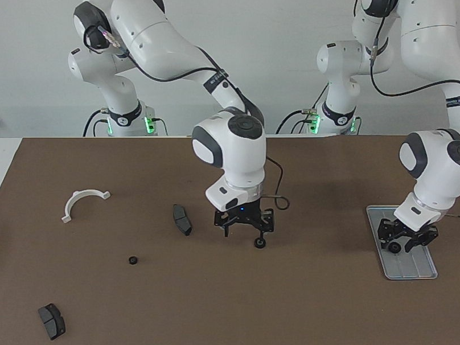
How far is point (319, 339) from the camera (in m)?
0.842
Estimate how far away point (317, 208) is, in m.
1.071
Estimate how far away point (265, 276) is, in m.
0.934
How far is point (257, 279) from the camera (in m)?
0.929
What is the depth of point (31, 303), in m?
0.881
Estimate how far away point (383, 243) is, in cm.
93.5
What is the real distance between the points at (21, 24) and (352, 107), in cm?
144.1
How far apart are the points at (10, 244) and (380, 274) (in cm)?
102.0
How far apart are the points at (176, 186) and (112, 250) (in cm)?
27.7
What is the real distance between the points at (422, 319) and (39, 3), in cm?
179.3
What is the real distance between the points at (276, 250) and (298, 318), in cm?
19.4
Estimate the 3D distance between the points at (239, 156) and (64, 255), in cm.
60.0
